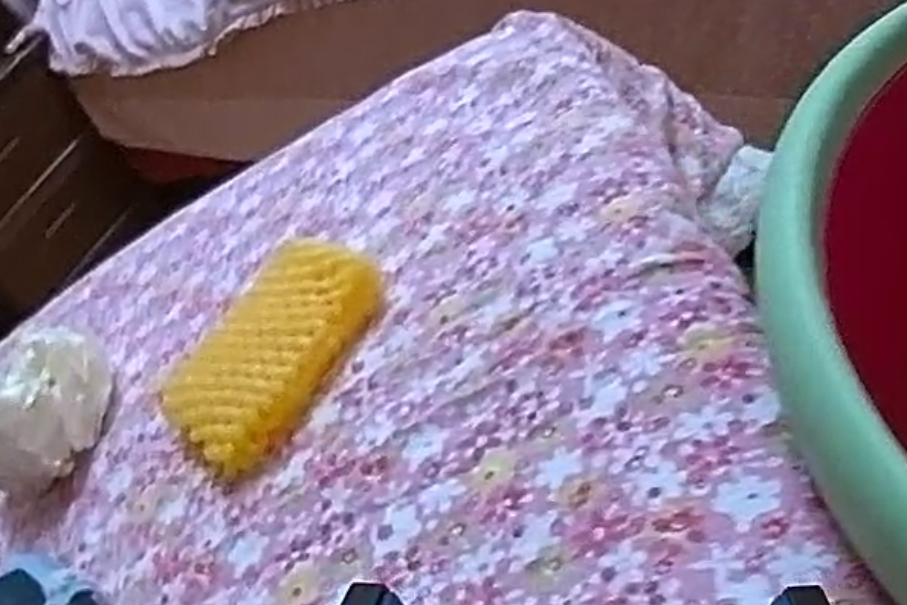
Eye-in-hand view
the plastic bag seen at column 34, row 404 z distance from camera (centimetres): 30.0
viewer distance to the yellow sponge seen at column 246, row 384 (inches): 10.8
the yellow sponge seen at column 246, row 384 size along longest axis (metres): 0.080
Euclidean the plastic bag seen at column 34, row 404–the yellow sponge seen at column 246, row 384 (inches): 4.0
